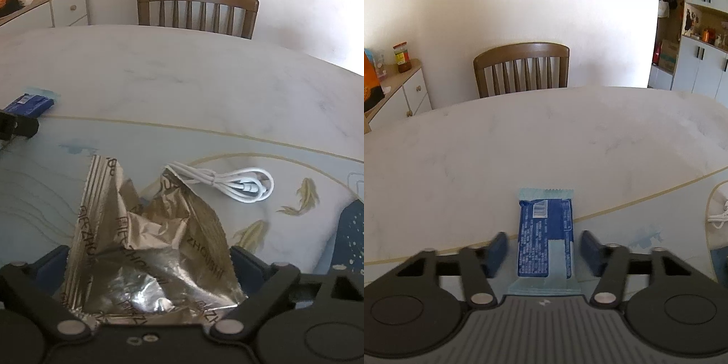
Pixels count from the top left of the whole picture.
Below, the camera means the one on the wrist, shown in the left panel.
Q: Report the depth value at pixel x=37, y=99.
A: ~23.7cm
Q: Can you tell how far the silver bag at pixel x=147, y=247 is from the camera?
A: ~11.8cm
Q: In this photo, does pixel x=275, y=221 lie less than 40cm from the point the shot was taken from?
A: Yes
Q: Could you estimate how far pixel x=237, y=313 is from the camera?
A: ~6.2cm
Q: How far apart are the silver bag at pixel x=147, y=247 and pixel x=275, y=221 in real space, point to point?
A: ~10.6cm
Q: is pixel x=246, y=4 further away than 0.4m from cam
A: Yes
